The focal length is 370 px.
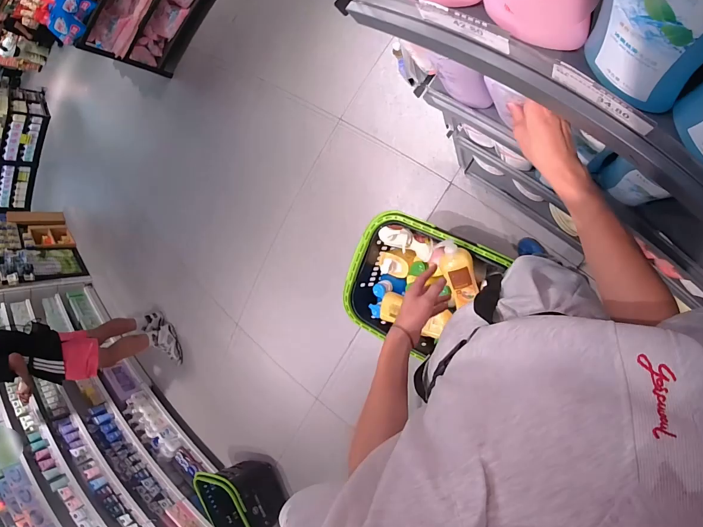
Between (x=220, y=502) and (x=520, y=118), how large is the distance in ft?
7.366

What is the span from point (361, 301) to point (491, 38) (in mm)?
946

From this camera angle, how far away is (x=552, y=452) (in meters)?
0.174

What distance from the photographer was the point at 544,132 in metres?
0.342

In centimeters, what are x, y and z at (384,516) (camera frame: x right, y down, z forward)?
(1.7, 18.7, 22.2)

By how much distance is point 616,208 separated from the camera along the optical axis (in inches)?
19.04

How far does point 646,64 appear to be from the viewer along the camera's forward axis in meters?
0.162

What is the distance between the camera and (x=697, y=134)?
181 mm

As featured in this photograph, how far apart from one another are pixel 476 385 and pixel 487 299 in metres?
0.165

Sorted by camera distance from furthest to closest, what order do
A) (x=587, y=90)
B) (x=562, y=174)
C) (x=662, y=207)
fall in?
(x=662, y=207) → (x=562, y=174) → (x=587, y=90)

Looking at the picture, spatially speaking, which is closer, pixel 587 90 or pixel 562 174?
pixel 587 90

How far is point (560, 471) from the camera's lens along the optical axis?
0.160 meters

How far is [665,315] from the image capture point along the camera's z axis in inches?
10.78

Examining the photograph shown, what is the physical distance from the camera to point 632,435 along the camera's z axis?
0.144 metres

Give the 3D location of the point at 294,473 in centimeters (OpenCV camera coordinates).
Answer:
(-37.1, 120.2, 185.1)

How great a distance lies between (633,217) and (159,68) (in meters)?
2.754

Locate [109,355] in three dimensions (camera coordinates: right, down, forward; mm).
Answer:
(-1629, 591, 1988)

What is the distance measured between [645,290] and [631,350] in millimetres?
146

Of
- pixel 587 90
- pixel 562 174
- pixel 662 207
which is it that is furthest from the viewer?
pixel 662 207

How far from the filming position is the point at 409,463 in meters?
0.269

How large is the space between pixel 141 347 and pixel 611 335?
2297mm

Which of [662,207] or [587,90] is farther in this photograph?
[662,207]
